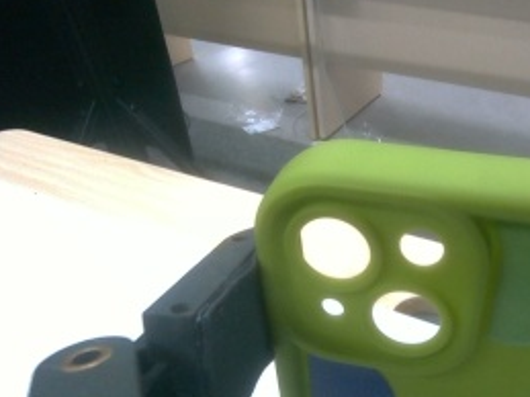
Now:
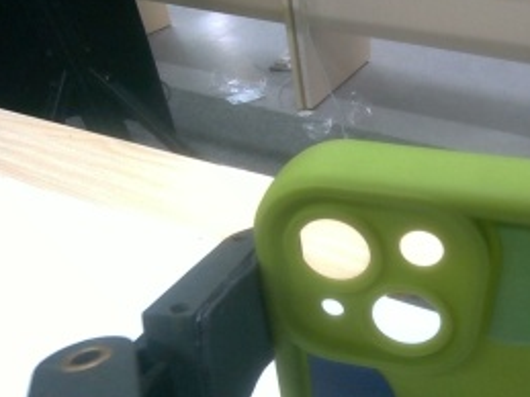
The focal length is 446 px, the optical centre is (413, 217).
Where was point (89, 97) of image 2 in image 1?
[113, 125]
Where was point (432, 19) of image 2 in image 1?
[442, 55]
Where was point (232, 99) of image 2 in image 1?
[248, 128]
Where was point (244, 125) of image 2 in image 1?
[259, 154]
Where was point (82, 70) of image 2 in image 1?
[110, 100]
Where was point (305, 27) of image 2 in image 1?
[321, 62]
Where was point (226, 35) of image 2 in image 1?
[244, 68]
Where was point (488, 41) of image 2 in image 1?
[495, 77]
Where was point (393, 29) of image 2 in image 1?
[405, 65]
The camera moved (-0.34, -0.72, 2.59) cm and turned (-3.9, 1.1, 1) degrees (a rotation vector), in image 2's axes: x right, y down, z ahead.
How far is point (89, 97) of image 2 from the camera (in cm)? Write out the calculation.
Match in image 1: (113, 125)
Lens distortion: small
Without the rotation = (113, 125) rotated by (3.9, -1.1, -1) degrees = (93, 97)
Disparity in x = 93 − 89 = 4 px, too small to triangulate
Estimated depth ≈ 129.2 cm
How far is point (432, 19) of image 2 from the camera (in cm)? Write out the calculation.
Match in image 1: (442, 55)
Lens distortion: small
Without the rotation = (442, 55) rotated by (3.9, -1.1, -1) degrees = (431, 19)
Disparity in x = 431 − 432 = -1 px, too small to triangulate
Estimated depth ≈ 142.4 cm
